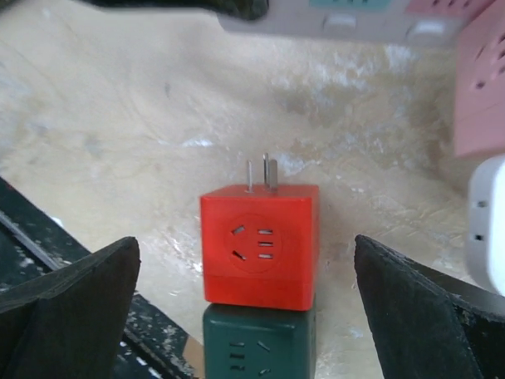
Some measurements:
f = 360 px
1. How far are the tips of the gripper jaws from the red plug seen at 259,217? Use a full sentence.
The red plug seen at 259,217 lies roughly 3.6 centimeters from the fingertips.
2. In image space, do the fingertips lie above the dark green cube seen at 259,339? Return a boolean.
True.
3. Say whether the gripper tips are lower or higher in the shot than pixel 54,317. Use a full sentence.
The gripper tips are higher in the shot.
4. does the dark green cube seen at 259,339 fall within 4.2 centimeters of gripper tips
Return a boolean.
false
